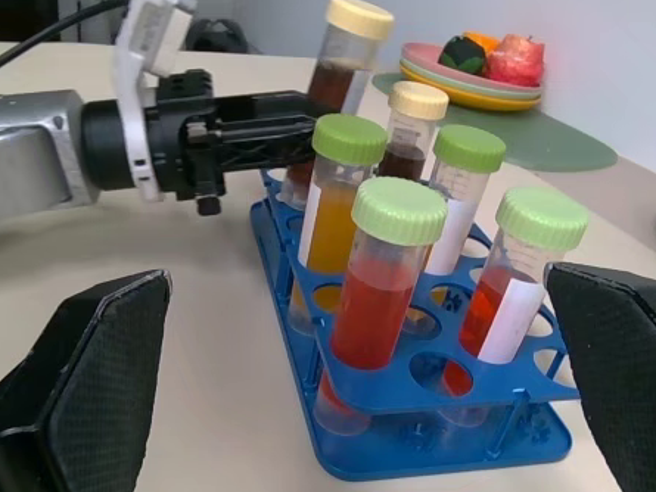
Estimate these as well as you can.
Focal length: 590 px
| farthest of the green cap @ column 397, row 211 and the blue rack @ column 407, row 442 | The blue rack. |
